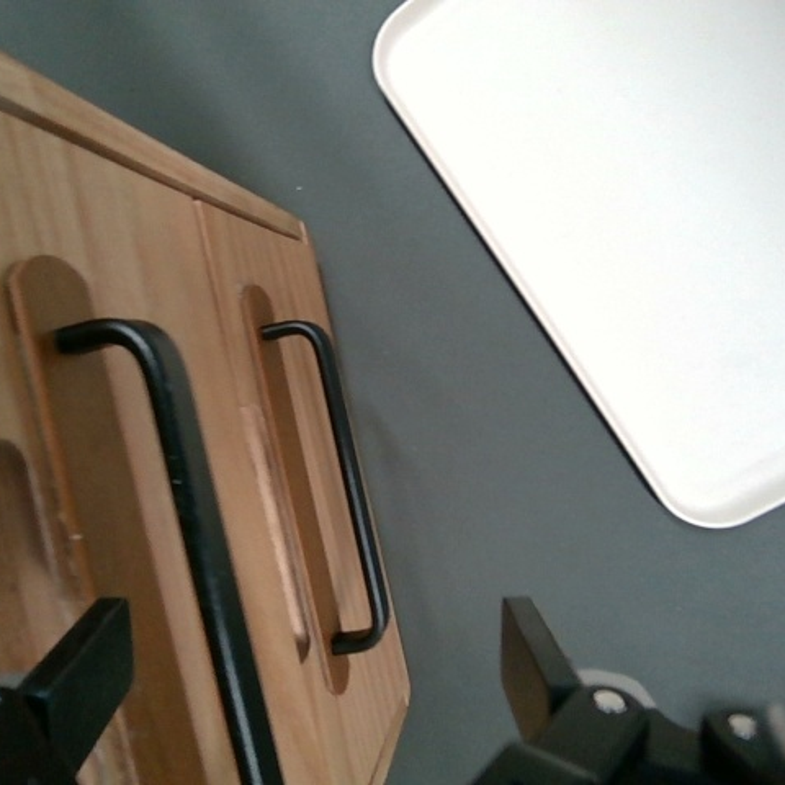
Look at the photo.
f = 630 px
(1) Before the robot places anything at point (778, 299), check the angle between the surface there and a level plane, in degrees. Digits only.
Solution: 0
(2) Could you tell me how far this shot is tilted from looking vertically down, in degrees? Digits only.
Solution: 12
